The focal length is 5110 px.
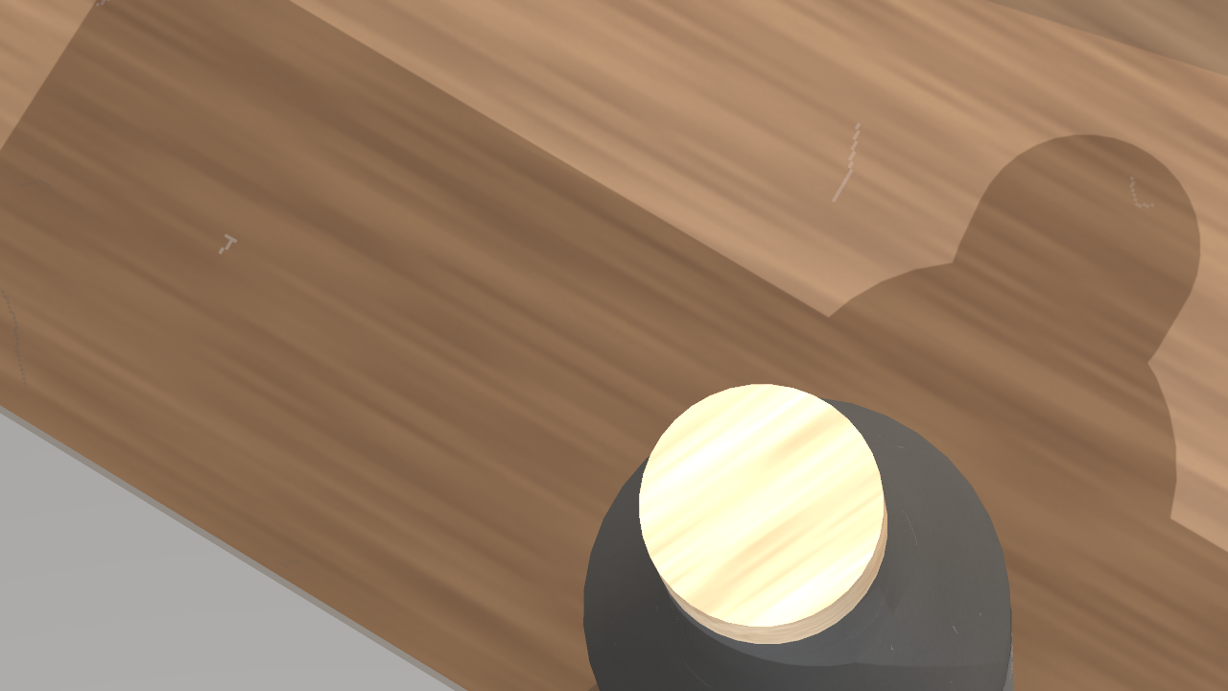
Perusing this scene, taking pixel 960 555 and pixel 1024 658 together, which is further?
pixel 1024 658

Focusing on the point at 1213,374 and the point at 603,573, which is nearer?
the point at 603,573

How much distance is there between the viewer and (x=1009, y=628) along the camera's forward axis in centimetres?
71.4

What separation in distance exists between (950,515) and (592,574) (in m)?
0.052

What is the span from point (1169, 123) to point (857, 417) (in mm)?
172

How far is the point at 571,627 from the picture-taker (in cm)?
85.8

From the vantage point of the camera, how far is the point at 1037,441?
2.813 ft

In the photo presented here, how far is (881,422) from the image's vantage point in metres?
0.714

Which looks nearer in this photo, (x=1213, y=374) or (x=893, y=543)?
(x=893, y=543)

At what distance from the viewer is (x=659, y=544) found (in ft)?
2.051

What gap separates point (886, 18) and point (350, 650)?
0.313 meters

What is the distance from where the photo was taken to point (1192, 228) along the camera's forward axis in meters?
0.862

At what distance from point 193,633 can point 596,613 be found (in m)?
0.134

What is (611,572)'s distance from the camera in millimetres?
705

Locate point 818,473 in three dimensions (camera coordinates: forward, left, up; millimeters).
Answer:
(625, -25, -16)

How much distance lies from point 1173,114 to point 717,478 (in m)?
0.259

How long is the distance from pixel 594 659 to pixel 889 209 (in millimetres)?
173

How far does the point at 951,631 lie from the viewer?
69.4cm

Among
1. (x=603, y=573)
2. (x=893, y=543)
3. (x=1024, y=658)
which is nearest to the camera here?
(x=893, y=543)

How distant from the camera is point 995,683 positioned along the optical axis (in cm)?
71.2

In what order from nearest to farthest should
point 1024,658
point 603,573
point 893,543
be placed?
1. point 893,543
2. point 603,573
3. point 1024,658

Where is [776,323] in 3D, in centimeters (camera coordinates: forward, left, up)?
(86.5, -2.7, 0.4)

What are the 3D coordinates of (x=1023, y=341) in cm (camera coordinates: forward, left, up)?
(86.1, -6.9, 0.1)
